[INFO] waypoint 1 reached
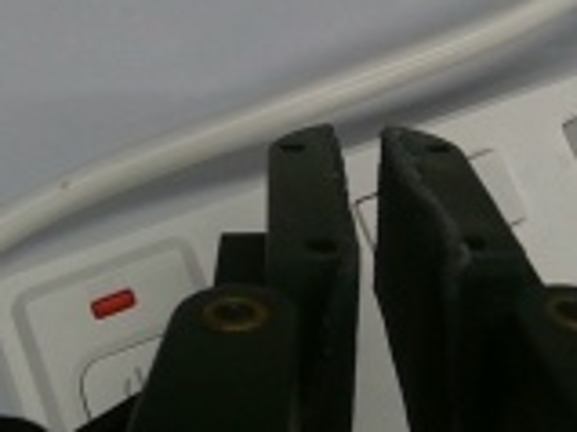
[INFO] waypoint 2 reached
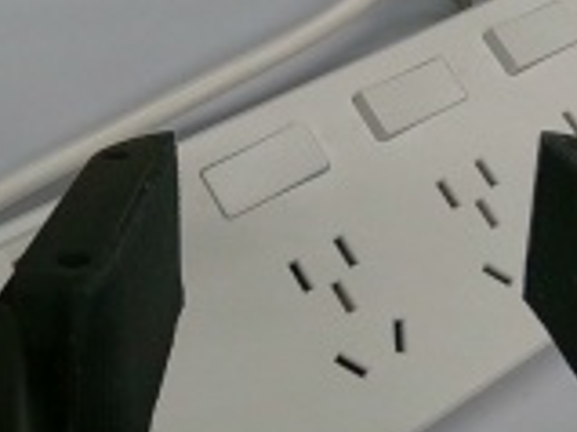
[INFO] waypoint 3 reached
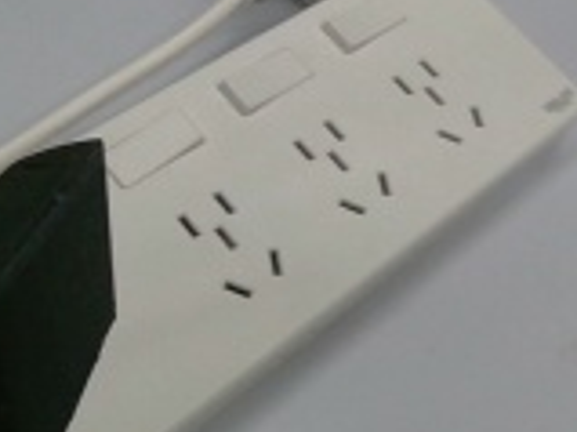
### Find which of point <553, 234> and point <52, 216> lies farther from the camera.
point <553, 234>

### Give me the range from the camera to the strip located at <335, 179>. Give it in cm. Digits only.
23.9

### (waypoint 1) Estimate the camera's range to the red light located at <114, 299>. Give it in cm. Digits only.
12.2

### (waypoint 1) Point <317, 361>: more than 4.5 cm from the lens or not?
Yes.

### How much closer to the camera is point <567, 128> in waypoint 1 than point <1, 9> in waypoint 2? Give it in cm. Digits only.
7.2

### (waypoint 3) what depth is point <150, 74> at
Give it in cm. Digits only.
25.3

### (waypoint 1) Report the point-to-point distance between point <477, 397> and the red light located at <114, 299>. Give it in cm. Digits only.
6.3

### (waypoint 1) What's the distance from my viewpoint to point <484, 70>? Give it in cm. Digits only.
17.4

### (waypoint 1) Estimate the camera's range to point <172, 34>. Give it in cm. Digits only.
16.3

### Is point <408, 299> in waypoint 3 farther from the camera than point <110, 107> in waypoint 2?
Yes.

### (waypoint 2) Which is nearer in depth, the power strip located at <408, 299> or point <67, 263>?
point <67, 263>

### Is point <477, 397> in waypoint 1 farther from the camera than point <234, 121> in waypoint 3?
No.

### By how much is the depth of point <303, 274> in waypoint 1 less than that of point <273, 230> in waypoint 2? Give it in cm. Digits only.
10.4

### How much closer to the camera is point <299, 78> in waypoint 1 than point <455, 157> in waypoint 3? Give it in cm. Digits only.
8.4

